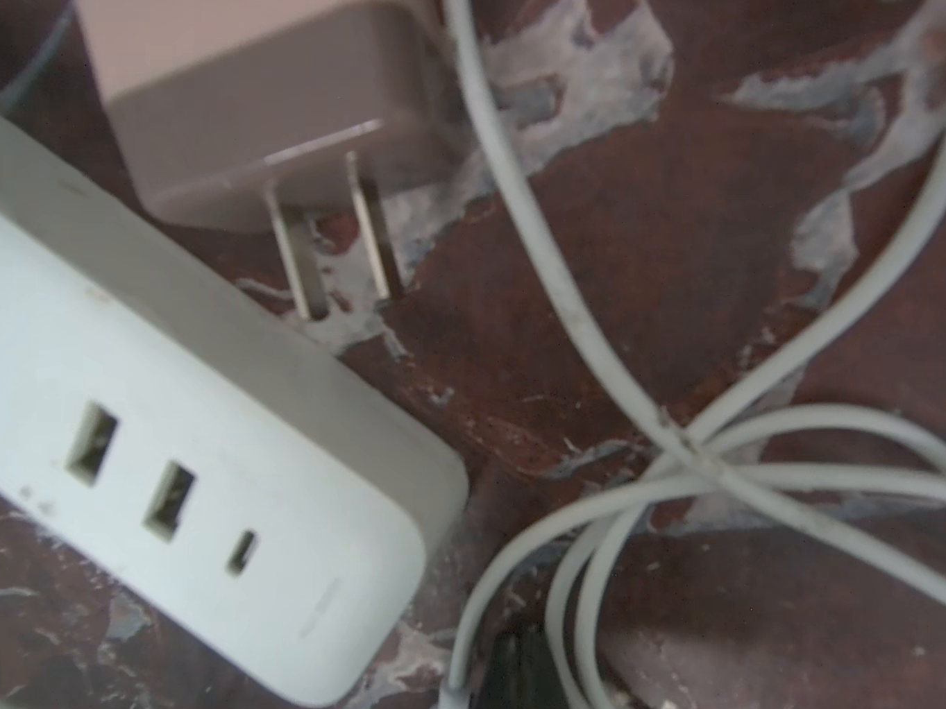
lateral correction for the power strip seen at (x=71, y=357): Left by 0.066 metres.
